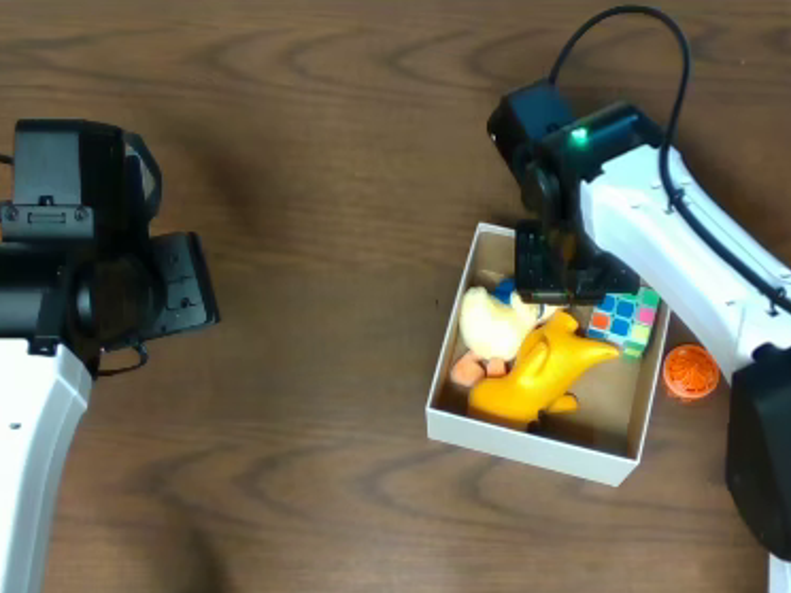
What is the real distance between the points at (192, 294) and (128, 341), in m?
0.054
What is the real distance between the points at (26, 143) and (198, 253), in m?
0.169
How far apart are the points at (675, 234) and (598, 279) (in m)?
0.224
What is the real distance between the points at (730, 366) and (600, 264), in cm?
23.8
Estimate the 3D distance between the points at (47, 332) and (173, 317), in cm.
19.5
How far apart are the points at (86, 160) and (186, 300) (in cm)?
13.9
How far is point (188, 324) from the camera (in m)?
0.655
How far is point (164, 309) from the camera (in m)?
0.655
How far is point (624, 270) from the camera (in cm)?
79.1
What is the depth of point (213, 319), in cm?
67.5
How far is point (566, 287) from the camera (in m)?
0.792
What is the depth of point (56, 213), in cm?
53.0
